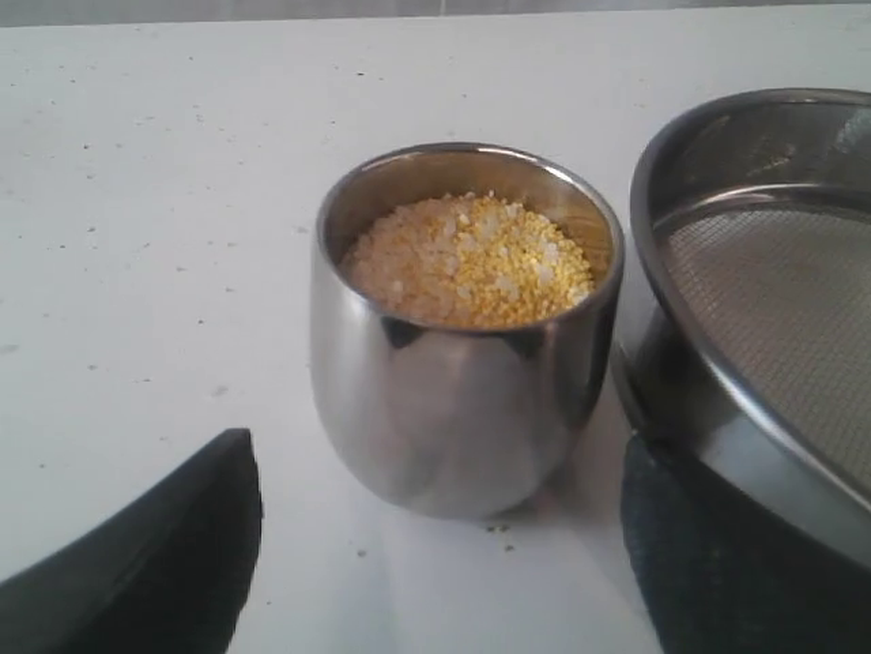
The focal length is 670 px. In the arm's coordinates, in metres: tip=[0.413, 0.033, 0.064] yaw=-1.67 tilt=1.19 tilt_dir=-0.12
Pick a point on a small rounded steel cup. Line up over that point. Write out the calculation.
Small rounded steel cup: at (456, 395)
Going straight down, the gripper lands at: (422, 624)
Offset right in the image ≈ 0.003 m
Offset up in the image ≈ 0.025 m
Image right, in the arm's axes = (cos(yaw), sin(yaw)) = (cos(-1.67), sin(-1.67)) = (-0.099, -0.995)
Image up, in the arm's axes = (-sin(yaw), cos(yaw)) = (0.995, -0.099)
Move = offset right * image right + offset up * image up = 0.003 * (-0.099, -0.995) + 0.025 * (0.995, -0.099) = (0.025, -0.005) m
Target = tip + move = (0.413, 0.033) + (0.025, -0.005) = (0.438, 0.028) m
Length of the move = sqrt(0.025^2 + (-0.005)^2) = 0.025 m
Lined up already (within 0.02 m)? 0.025 >= 0.02, so no
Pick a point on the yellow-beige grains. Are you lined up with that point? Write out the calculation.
Yellow-beige grains: at (470, 259)
Going straight down, the gripper lands at: (422, 624)
Offset right in the image ≈ 0.008 m
Offset up in the image ≈ 0.068 m
Image right, in the arm's axes = (cos(yaw), sin(yaw)) = (cos(-1.67), sin(-1.67)) = (-0.099, -0.995)
Image up, in the arm's axes = (-sin(yaw), cos(yaw)) = (0.995, -0.099)
Move = offset right * image right + offset up * image up = 0.008 * (-0.099, -0.995) + 0.068 * (0.995, -0.099) = (0.067, -0.015) m
Target = tip + move = (0.413, 0.033) + (0.067, -0.015) = (0.480, 0.018) m
Length of the move = sqrt(0.067^2 + (-0.015)^2) = 0.069 m
Lined up (within 0.02 m)? 0.069 >= 0.02, so no
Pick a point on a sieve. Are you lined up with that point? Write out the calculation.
Sieve: at (762, 300)
Going straight down, the gripper lands at: (422, 624)
Offset right in the image ≈ 0.112 m
Offset up in the image ≈ 0.101 m
Image right, in the arm's axes = (cos(yaw), sin(yaw)) = (cos(-1.67), sin(-1.67)) = (-0.099, -0.995)
Image up, in the arm's axes = (-sin(yaw), cos(yaw)) = (0.995, -0.099)
Move = offset right * image right + offset up * image up = 0.112 * (-0.099, -0.995) + 0.101 * (0.995, -0.099) = (0.089, -0.121) m
Target = tip + move = (0.413, 0.033) + (0.089, -0.121) = (0.502, -0.088) m
Length of the move = sqrt(0.089^2 + (-0.121)^2) = 0.150 m
Lined up (within 0.02 m)? 0.150 >= 0.02, so no
